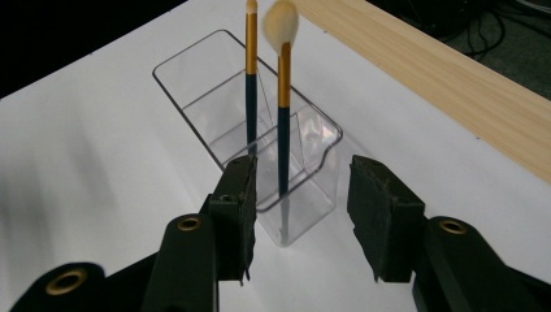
[request] Find the depth of the point at (53, 76). (Unit: centimeters)
[reply] Around 36.7 cm.
[request] Looking at this photo, what's the depth of the point at (324, 99) (centimeters)?
[reply] Around 29.0 cm.
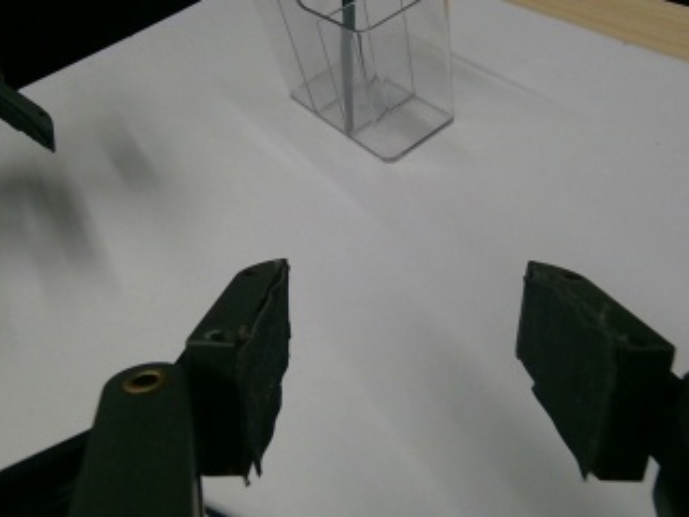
[request] Find the depth of the point at (455, 412). (Unit: centimeters)
[reply] Around 19.5 cm.
[request] Looking at this photo, what's the depth of the point at (474, 397) (centimeters)?
[reply] Around 19.7 cm.
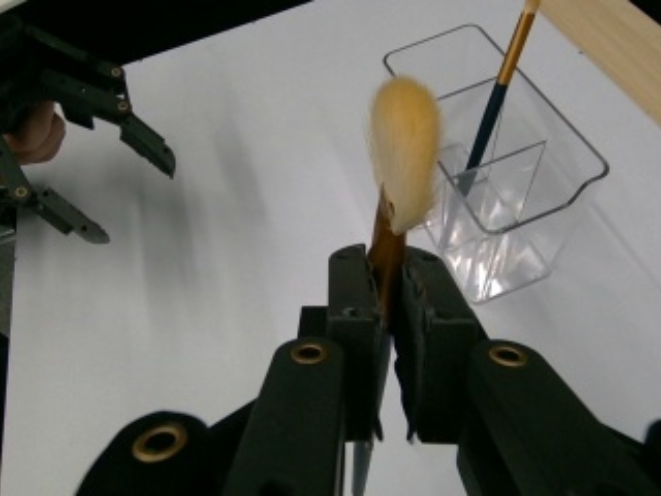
[request] Find the depth of the point at (647, 302). (Unit: centimeters)
[reply] Around 26.7 cm.
[request] Looking at this photo, what's the depth of the point at (331, 381) (centimeters)?
[reply] Around 6.4 cm.
